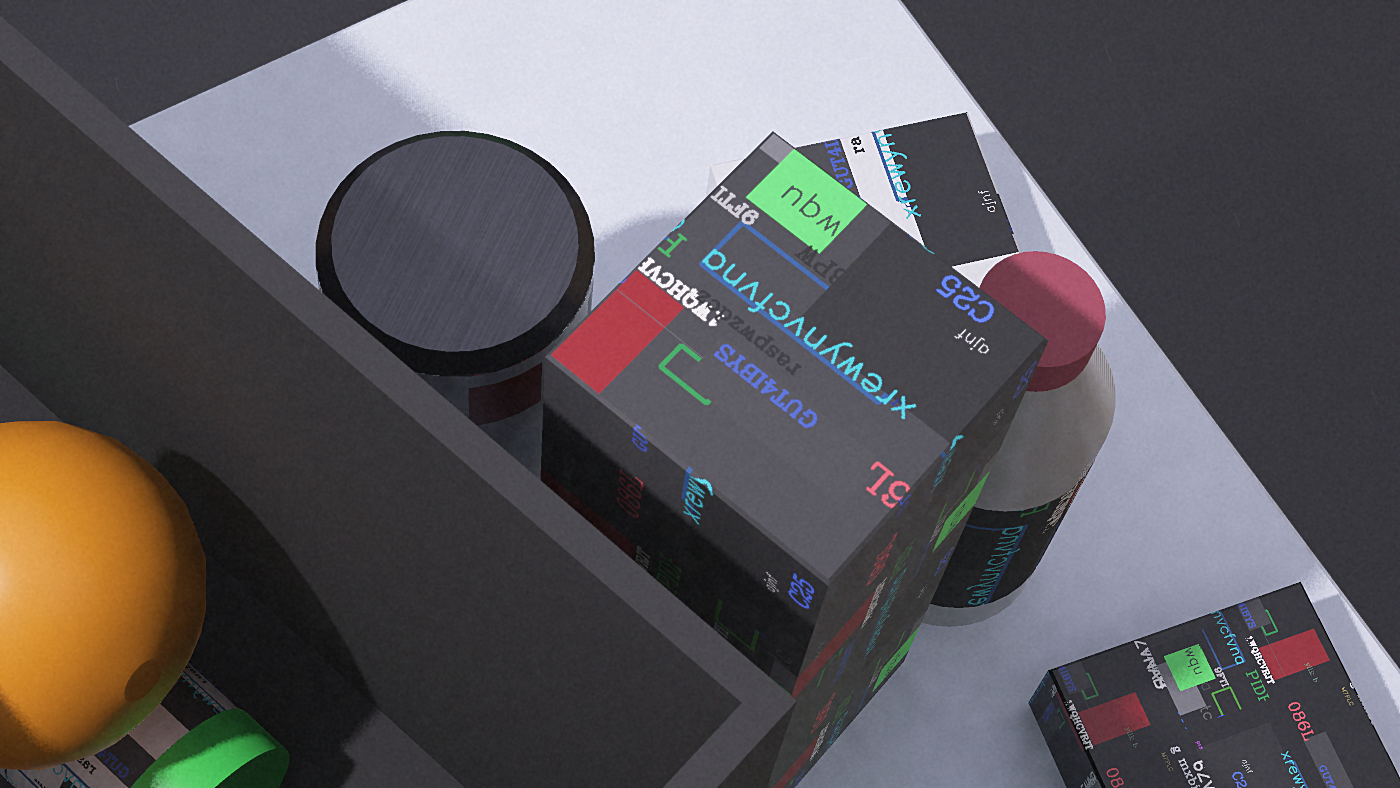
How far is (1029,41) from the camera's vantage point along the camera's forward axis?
1724mm

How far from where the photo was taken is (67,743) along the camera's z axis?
0.541 m

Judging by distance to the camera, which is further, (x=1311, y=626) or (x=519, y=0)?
(x=519, y=0)

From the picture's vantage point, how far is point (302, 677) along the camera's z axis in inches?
25.61

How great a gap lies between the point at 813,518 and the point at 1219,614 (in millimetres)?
218

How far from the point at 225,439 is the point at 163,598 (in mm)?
41

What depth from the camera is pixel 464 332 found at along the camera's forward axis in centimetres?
56.5

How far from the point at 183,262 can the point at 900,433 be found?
0.145 metres

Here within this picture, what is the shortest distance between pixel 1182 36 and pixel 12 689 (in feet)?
4.412

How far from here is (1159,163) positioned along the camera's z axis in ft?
5.540

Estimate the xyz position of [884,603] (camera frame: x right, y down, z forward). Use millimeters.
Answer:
(42, 47, 551)

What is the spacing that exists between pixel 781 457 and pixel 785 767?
15.0 centimetres

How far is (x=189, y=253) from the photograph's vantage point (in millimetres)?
475

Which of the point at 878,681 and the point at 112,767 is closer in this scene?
the point at 112,767

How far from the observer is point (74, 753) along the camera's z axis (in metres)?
0.548

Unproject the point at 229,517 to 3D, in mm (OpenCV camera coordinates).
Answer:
(-118, 31, 613)

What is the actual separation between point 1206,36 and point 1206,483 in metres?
1.097

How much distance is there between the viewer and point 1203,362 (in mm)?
1624

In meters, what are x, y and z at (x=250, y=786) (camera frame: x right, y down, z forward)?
(-0.112, 0.097, 0.607)

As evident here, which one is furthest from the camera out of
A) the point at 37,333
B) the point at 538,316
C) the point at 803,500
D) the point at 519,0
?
the point at 519,0

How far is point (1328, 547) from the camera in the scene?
1573 mm

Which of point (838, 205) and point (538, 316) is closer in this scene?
point (838, 205)

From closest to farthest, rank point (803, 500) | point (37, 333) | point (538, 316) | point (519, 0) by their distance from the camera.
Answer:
point (803, 500)
point (538, 316)
point (37, 333)
point (519, 0)
